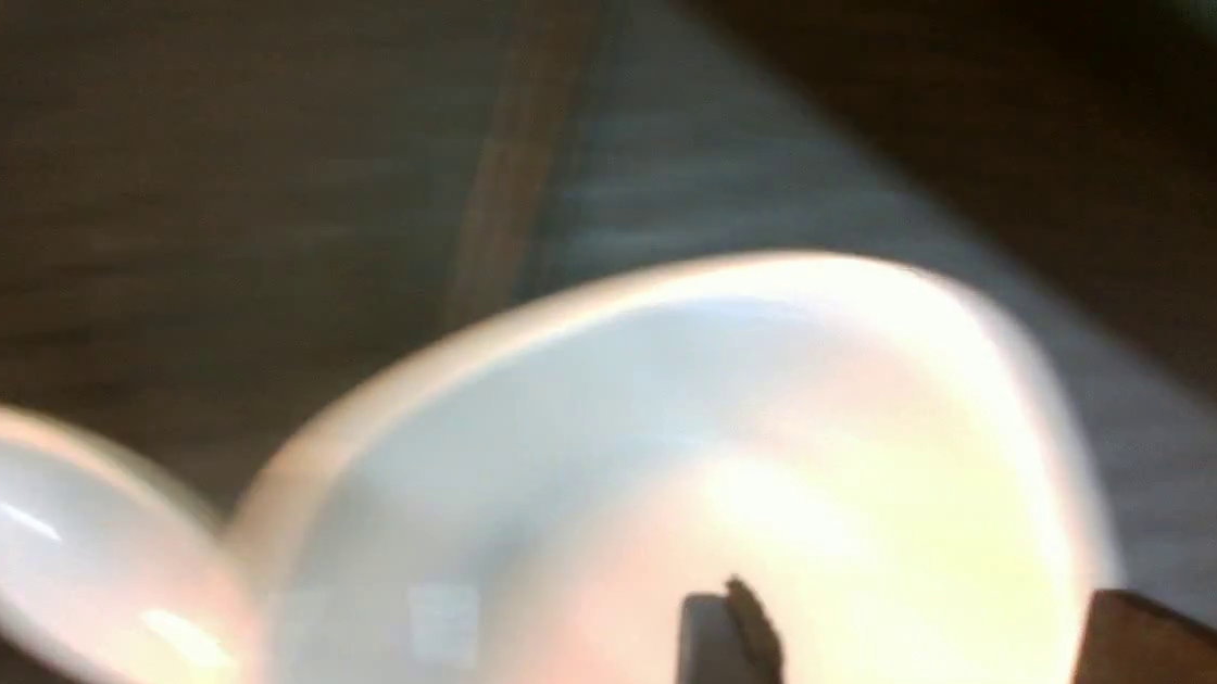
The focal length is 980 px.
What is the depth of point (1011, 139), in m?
0.19
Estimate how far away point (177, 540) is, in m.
0.19
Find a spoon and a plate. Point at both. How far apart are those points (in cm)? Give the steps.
Spoon: pixel (50, 533), depth ≈ 18.7 cm
Plate: pixel (704, 434), depth ≈ 18.2 cm
Gap across the image ≈ 12.4 cm
Depth gap = 18.7 − 18.2 = 0.5 cm
Straight-line distance = √(gap across the image² + depth gap²) = √(12.4² + 0.5²) = 12.4 cm
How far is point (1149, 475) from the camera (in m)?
0.18
